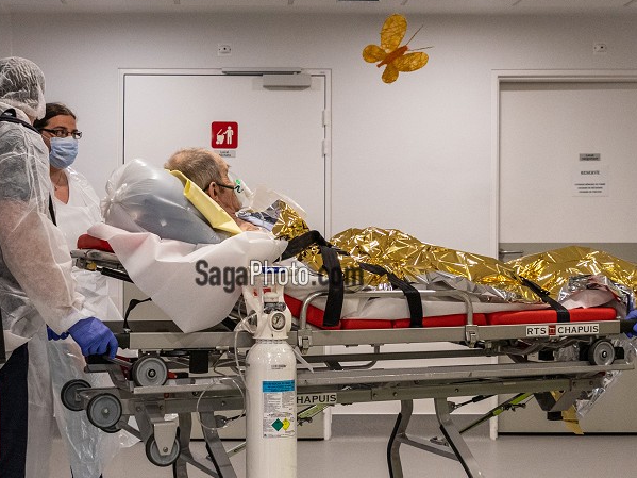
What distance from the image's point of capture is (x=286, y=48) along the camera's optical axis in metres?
5.54

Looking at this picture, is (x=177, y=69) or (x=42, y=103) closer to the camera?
(x=42, y=103)

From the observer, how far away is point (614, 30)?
5.63 meters

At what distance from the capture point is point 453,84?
5.60 m

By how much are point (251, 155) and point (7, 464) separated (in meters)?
3.34

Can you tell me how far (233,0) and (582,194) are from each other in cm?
224

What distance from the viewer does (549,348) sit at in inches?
113

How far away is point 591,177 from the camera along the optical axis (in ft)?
18.5

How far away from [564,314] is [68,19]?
3712 mm

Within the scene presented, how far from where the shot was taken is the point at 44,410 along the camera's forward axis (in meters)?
2.53

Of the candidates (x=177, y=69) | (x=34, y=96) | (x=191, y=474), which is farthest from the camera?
(x=177, y=69)

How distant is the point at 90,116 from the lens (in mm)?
5447

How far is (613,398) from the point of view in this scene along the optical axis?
217 inches

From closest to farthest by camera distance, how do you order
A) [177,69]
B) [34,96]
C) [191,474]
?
[34,96] < [191,474] < [177,69]

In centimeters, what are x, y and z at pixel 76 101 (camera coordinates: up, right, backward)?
(76, -135, -543)

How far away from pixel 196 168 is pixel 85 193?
1118 mm

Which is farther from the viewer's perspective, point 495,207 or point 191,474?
point 495,207

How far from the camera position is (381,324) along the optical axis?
2.55m

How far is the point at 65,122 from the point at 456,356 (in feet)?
5.29

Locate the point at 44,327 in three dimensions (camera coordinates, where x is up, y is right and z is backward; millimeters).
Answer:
(-233, -724, -2541)

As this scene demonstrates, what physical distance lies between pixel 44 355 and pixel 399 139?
335cm

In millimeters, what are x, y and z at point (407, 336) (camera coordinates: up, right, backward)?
(-254, 230, -2529)

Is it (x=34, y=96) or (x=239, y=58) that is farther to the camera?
(x=239, y=58)
